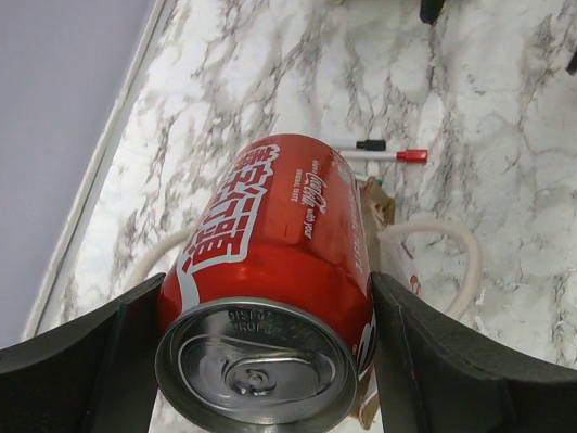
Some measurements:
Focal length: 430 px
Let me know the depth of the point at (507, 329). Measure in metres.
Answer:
It's about 0.433 metres away.
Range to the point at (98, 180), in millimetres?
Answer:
Looks like 632 millimetres.
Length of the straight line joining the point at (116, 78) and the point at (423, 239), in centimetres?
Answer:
49.9 centimetres or so.
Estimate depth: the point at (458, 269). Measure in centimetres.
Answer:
It's about 45.7 centimetres away.
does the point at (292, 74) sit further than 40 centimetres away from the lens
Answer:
yes
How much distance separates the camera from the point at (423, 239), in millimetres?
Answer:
I'd estimate 473 millimetres.
